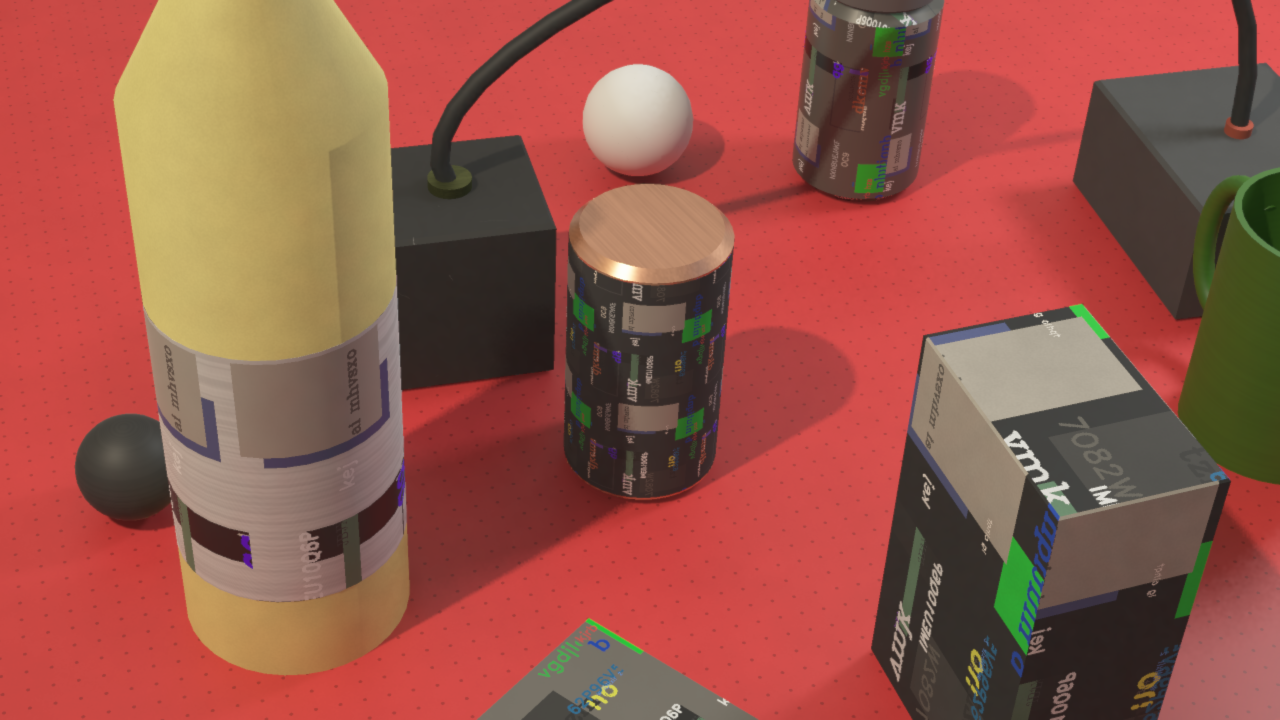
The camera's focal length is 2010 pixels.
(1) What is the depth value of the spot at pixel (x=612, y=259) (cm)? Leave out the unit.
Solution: 78
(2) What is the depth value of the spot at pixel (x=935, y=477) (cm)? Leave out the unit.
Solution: 70
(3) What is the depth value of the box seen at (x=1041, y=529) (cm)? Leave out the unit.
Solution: 63
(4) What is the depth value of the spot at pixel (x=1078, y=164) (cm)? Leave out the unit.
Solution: 104
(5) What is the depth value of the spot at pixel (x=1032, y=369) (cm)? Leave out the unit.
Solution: 68
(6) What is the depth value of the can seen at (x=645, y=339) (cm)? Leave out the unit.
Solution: 79
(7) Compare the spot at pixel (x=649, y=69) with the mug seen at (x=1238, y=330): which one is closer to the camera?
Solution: mug seen at (x=1238, y=330)
